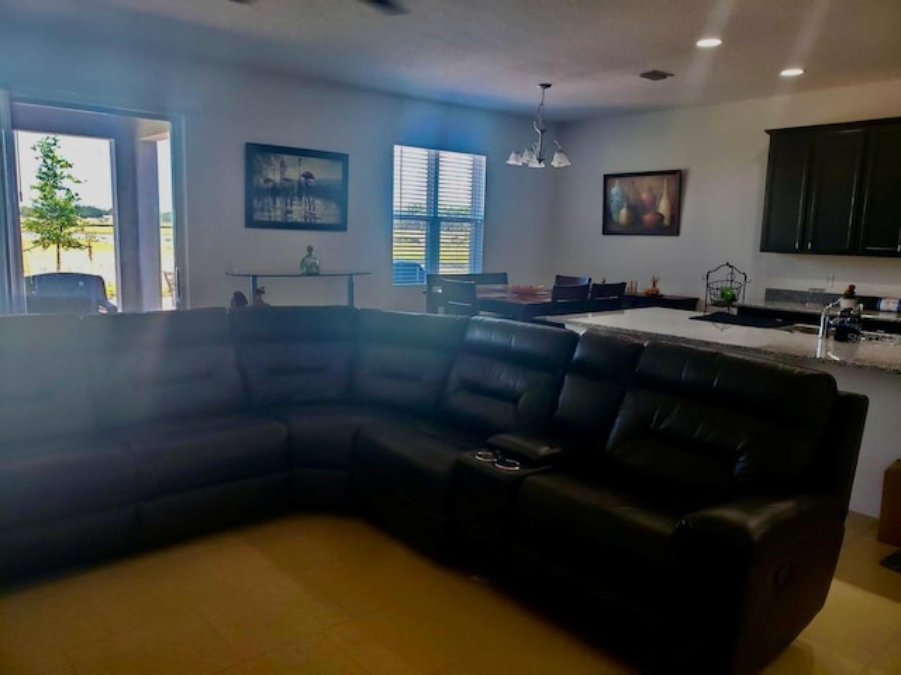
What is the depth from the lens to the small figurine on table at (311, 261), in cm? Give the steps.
Edge pixels: (310, 244), (310, 275)
Actual span across the view ≈ 26.9 cm
Span in the image = 275 - 244 = 31 px
Focal length ≈ 650 px
Depth = focal length * actual span / span in the image = 650 * 26.9 / 31 = 564.0 cm
